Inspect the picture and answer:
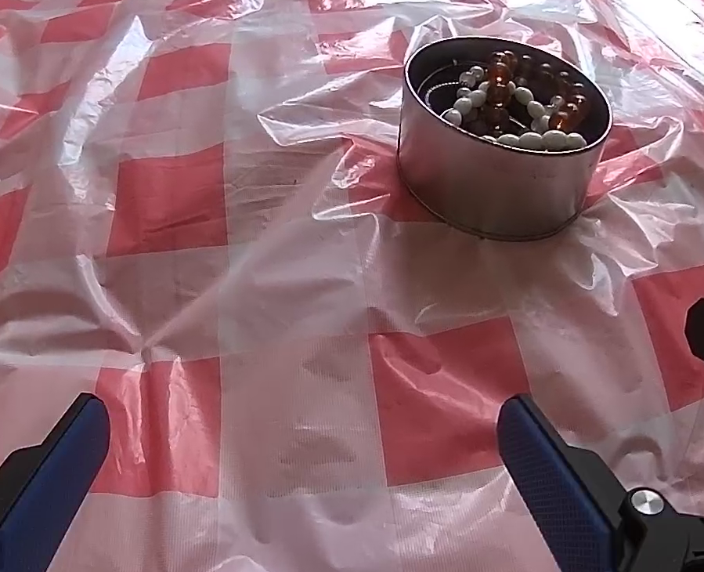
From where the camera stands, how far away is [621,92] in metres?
0.251

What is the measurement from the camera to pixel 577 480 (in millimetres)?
78

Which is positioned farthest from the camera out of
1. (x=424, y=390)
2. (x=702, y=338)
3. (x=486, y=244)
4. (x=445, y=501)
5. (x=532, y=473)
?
(x=486, y=244)

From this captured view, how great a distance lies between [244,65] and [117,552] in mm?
261

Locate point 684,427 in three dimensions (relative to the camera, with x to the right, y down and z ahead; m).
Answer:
(0.129, 0.055, 0.148)

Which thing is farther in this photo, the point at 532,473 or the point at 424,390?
the point at 424,390

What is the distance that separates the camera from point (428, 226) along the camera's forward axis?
0.205 m

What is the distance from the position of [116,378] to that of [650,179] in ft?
0.866

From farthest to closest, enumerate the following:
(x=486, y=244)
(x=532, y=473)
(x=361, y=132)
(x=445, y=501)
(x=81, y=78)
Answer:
1. (x=81, y=78)
2. (x=361, y=132)
3. (x=486, y=244)
4. (x=445, y=501)
5. (x=532, y=473)

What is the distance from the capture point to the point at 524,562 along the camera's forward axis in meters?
0.130

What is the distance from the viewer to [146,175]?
8.49 inches

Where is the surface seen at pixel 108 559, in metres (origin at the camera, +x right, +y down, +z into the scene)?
(-0.077, 0.092, 0.126)

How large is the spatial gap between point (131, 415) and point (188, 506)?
0.044m

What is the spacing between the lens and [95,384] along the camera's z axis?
171 mm

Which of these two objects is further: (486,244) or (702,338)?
(486,244)

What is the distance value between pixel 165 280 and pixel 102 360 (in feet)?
0.143

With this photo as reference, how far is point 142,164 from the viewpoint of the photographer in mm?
219

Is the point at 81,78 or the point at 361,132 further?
the point at 81,78

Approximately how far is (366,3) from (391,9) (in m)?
0.021

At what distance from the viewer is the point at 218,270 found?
0.641 feet

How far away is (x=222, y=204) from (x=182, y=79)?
0.108 m

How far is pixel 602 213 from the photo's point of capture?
0.201m

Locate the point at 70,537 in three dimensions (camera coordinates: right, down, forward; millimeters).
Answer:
(-94, 89, 129)
